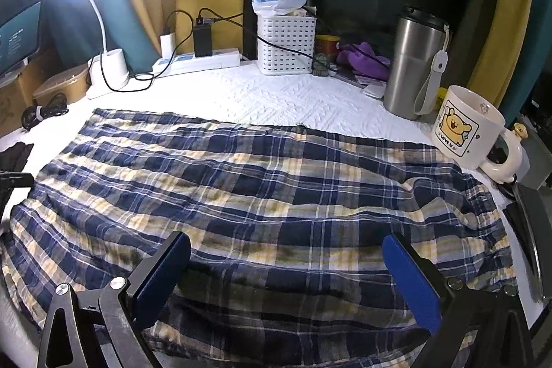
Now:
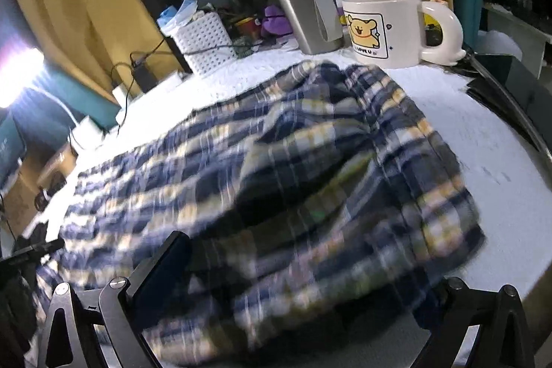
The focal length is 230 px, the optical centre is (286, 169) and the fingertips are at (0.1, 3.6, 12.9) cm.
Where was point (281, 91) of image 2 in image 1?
[402, 159]
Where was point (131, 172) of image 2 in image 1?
[198, 152]
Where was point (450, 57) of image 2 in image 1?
[502, 178]
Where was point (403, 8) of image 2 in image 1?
[493, 128]
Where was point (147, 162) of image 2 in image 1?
[230, 152]
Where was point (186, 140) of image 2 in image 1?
[300, 158]
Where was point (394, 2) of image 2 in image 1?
[490, 120]
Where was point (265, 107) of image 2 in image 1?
[388, 169]
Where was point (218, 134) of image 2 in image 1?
[347, 175]
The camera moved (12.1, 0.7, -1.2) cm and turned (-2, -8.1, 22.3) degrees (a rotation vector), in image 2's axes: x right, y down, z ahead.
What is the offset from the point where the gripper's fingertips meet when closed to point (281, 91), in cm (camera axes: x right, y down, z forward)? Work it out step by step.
Match in image 1: (402, 159)
Lens distortion: too large to triangulate
Depth by eye ≈ 17.8 cm
Right of the camera ≈ -0.3 cm
Down from the camera ≈ -6.3 cm
Offset = (right, down, depth) - fingertips = (-0.3, -6.3, 17.8) - (0.1, 3.6, 12.9) = (-0.4, -9.9, 4.9) cm
If I closed now, would that point be between the fingertips? no
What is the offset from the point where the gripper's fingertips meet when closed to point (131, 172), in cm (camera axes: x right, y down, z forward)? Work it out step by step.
Match in image 1: (198, 152)
Lens distortion: too large to triangulate
Depth by eye ≈ 21.7 cm
Right of the camera ≈ -17.5 cm
Down from the camera ≈ 0.3 cm
Offset = (right, down, depth) - fingertips = (-17.5, 0.3, 21.7) - (0.1, 3.6, 12.9) = (-17.6, -3.3, 8.8) cm
If I closed now, would that point be between the fingertips? no
